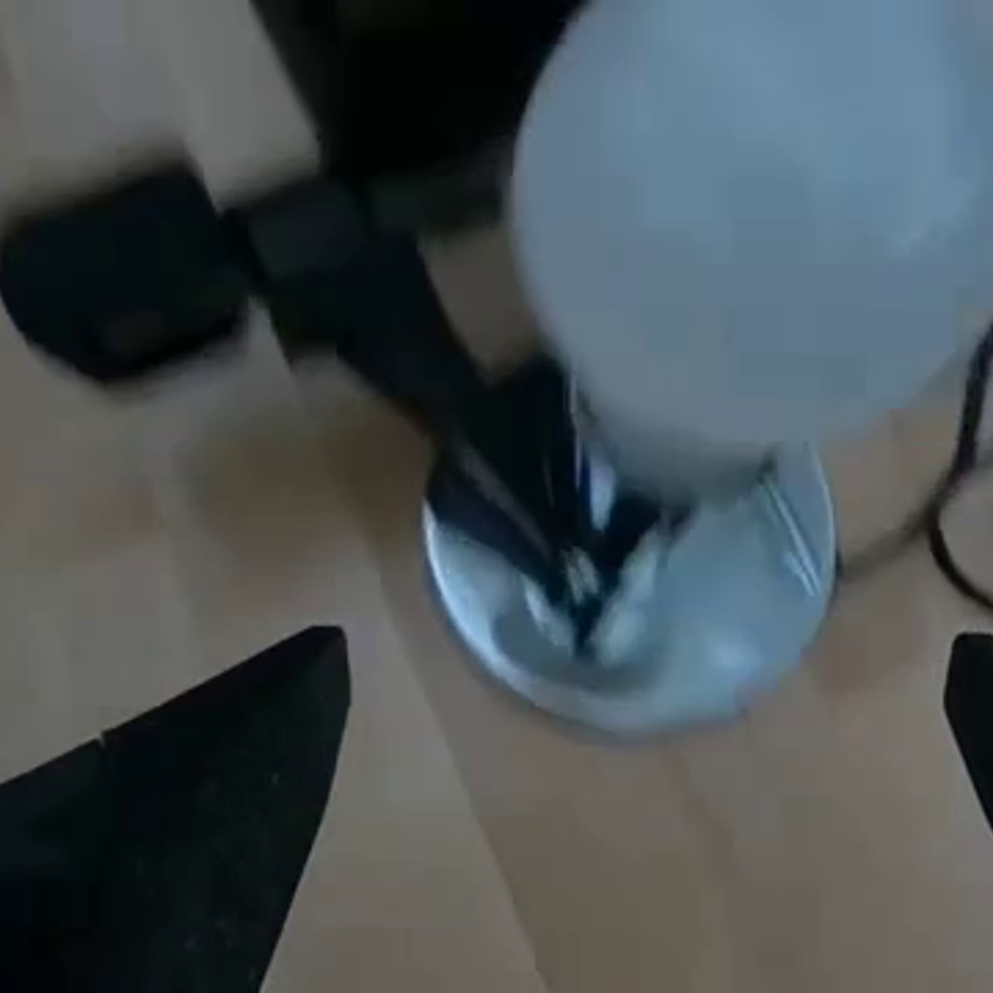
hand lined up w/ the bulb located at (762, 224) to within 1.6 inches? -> no
